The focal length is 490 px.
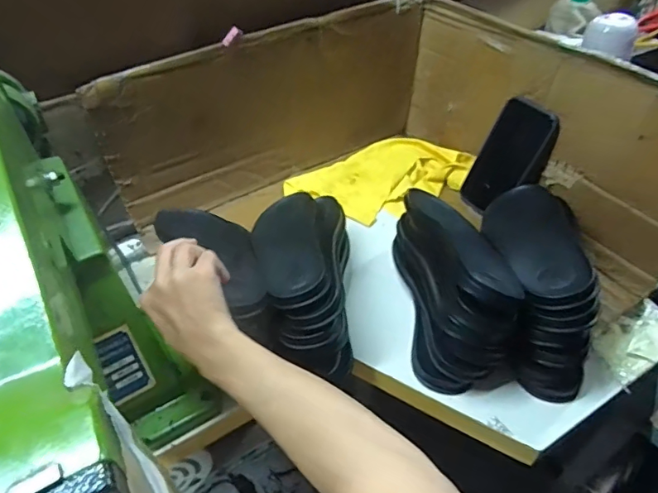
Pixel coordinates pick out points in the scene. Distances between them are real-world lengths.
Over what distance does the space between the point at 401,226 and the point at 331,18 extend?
0.323 m

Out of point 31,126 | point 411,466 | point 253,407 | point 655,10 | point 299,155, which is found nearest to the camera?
point 411,466

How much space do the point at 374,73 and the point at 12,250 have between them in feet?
2.246

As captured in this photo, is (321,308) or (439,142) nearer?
(321,308)

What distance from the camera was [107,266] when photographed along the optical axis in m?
0.453

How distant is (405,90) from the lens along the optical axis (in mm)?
866

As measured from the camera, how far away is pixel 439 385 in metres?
0.559

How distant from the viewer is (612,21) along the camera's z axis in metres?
0.822

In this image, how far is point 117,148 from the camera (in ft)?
2.119

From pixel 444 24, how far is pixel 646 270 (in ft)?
1.461

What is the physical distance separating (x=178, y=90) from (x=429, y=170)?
0.409 meters

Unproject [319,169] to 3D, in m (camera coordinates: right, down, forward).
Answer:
(-0.019, -0.133, 0.845)

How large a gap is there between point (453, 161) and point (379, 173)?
11.9 centimetres

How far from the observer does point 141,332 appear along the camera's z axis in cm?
48.6

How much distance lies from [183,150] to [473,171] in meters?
0.438

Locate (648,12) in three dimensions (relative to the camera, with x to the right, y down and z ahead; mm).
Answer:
(687, -505, 1120)

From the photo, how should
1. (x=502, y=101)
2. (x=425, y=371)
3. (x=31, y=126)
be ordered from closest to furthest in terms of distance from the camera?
(x=31, y=126)
(x=425, y=371)
(x=502, y=101)

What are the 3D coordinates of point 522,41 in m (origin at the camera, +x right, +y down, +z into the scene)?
(0.255, -0.272, 0.674)

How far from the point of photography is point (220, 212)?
78.5cm

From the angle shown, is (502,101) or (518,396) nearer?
(518,396)

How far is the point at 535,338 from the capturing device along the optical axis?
0.522 meters

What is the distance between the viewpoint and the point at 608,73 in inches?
24.31

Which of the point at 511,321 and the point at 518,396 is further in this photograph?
the point at 518,396
